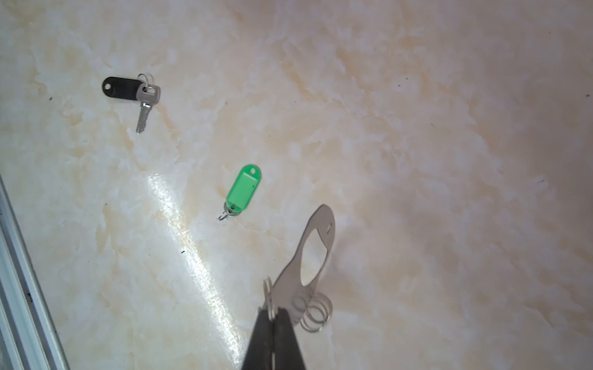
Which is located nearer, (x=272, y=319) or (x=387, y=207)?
(x=272, y=319)

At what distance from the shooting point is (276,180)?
25.5cm

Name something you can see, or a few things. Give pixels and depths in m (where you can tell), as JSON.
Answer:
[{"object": "keyring", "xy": [243, 190]}, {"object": "black-tagged key", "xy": [146, 101], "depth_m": 0.265}, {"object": "tabletop", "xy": [420, 110], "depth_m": 0.255}]

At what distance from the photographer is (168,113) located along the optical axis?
10.43 inches

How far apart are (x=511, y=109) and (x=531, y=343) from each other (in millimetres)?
191

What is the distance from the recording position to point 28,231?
0.262 metres

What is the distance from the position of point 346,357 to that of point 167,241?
20.4cm

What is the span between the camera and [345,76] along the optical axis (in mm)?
260

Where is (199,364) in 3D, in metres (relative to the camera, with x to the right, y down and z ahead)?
(-0.097, 0.167, 0.245)

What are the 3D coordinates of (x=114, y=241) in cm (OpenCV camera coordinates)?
(-19.9, 5.8, 25.7)

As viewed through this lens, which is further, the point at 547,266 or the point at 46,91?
the point at 46,91

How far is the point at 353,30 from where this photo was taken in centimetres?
26.4

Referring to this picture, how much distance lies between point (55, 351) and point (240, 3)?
0.410 m

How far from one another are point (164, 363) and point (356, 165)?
268 mm

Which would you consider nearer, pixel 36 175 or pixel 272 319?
pixel 272 319

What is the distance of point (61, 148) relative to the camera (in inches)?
10.54

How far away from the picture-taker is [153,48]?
27.2 centimetres

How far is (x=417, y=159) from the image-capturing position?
25.2 cm
